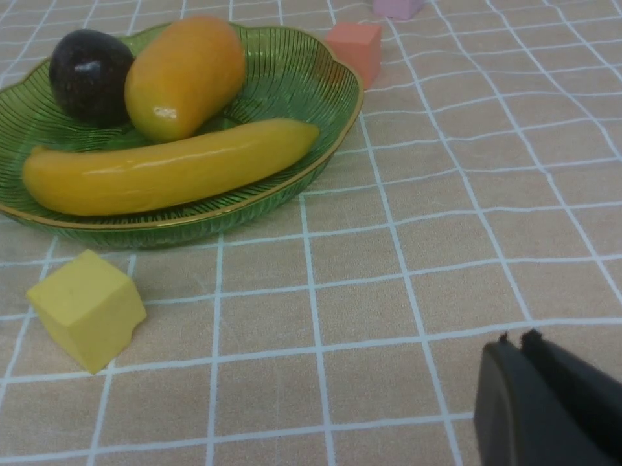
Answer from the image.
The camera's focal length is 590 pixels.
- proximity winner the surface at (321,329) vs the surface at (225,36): The surface at (321,329)
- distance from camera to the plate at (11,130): 385 mm
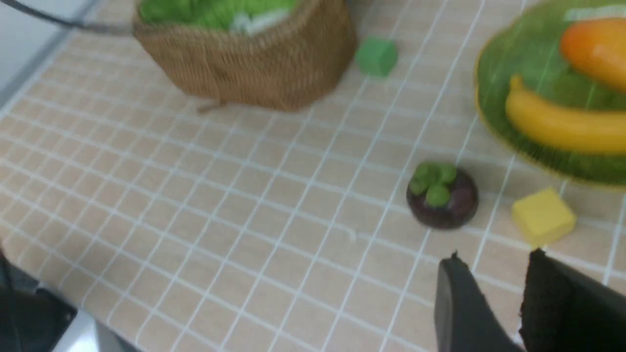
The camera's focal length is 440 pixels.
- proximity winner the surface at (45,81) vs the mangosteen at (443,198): The mangosteen at (443,198)
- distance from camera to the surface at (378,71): 542 mm
